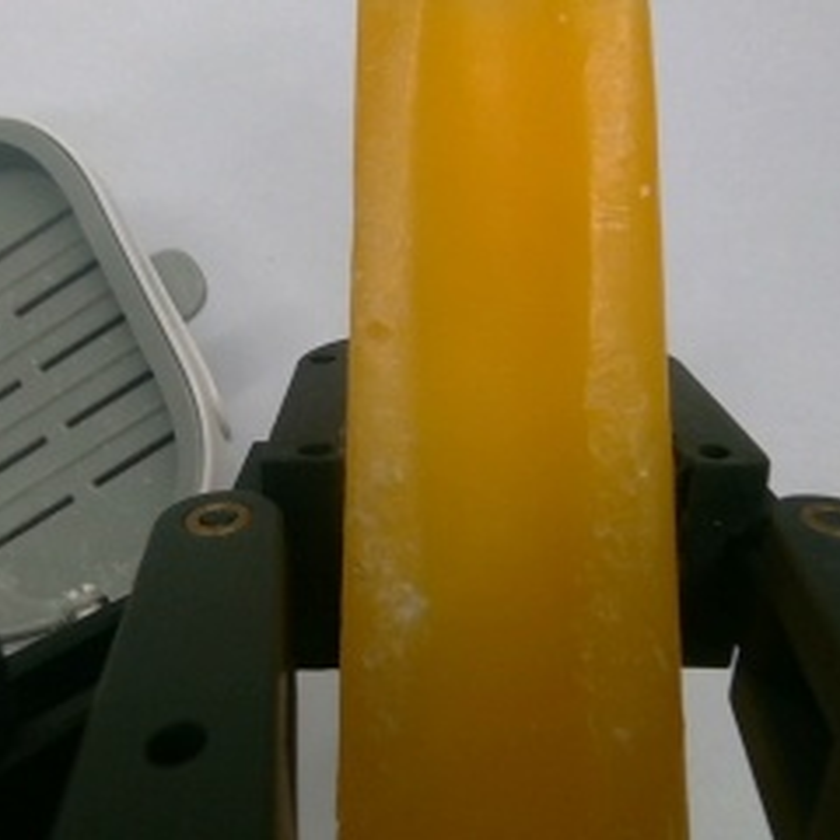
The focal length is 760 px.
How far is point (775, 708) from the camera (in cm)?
7.5
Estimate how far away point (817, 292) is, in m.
0.250
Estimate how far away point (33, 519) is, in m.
0.181
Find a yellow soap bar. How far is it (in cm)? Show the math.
Pixel: (509, 610)
Endpoints: (348, 420), (666, 420)
Size in the image = 666 − 348 = 318 px
Physical size ≈ 3.1 cm
Depth = focal length × physical size / size in the image = 760 × 3.1 / 318 = 7.4 cm
